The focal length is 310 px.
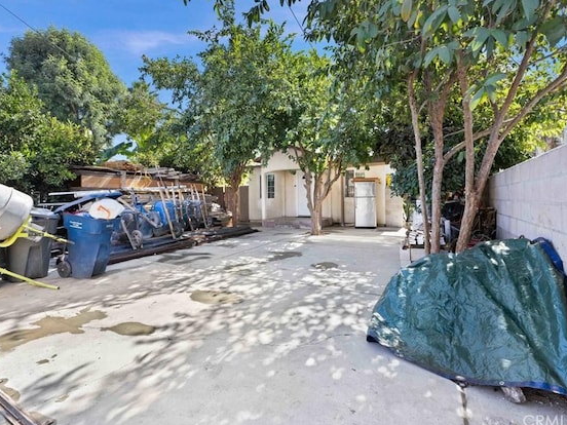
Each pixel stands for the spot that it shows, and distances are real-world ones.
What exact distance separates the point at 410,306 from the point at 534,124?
4610mm

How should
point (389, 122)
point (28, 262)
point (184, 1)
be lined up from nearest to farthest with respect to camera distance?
1. point (184, 1)
2. point (28, 262)
3. point (389, 122)

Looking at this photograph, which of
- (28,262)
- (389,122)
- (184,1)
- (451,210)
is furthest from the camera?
(389,122)

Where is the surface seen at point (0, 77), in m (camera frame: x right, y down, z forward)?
(-7.10, -3.39, 7.48)

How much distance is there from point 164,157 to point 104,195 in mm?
6586

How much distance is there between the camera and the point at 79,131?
850cm

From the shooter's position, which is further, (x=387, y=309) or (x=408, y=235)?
(x=408, y=235)

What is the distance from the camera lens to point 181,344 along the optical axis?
2.67 metres

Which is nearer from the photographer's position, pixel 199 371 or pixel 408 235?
pixel 199 371

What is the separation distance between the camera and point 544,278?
215 cm

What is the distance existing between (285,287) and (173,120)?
24.0 feet

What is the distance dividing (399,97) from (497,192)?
6.76 ft

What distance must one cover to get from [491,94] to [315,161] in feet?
23.6

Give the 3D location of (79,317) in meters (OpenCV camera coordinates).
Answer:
(-2.18, 1.13, 3.23)

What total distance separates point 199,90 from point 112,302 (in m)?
6.56

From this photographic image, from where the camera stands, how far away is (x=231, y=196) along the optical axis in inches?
448

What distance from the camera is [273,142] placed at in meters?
8.10

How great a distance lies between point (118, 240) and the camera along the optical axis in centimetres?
663

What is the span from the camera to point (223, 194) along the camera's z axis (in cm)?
1332

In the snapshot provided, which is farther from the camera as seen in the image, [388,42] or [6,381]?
[388,42]

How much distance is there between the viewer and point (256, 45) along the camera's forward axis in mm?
7624

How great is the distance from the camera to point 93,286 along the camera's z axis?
170 inches

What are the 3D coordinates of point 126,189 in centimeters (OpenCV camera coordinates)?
(-444, -66, 857)
